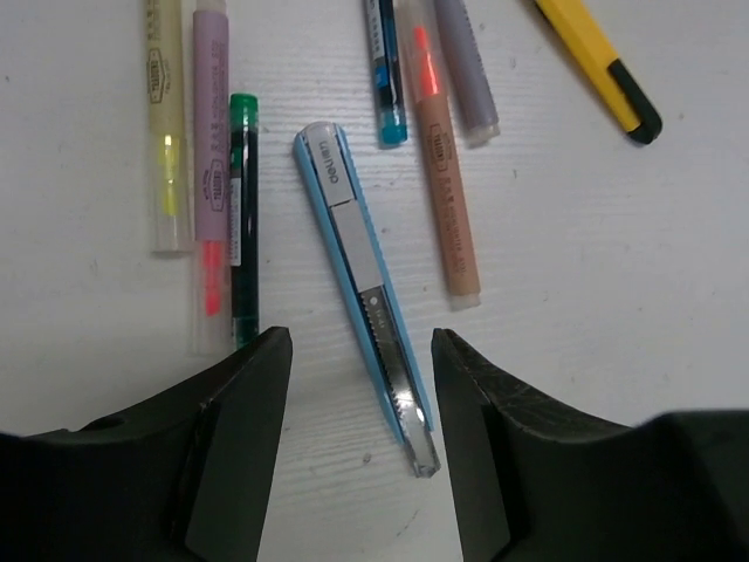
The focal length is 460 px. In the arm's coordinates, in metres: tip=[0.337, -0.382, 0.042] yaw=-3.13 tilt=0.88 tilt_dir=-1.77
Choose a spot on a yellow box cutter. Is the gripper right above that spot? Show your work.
Yellow box cutter: pixel (568, 16)
Where the gripper would land: (345, 327)
Gap right in the image ≈ 0.086 m
Gap up in the image ≈ 0.121 m
Image right, in the arm's axes = (cos(yaw), sin(yaw)) = (cos(-3.13), sin(-3.13)) = (-1.000, -0.012)
Image up, in the arm's axes = (-sin(yaw), cos(yaw)) = (0.012, -1.000)
Move = gap right × image right + gap up × image up = 0.086 × (-1.000, -0.012) + 0.121 × (0.012, -1.000) = (-0.085, -0.122) m
Target = tip + move = (0.337, -0.382) + (-0.085, -0.122) = (0.252, -0.504) m
Length of the move = √((-0.085)² + (-0.122)²) = 0.149 m
Lined up (within 0.02 m)? 0.149 ≥ 0.02, so no
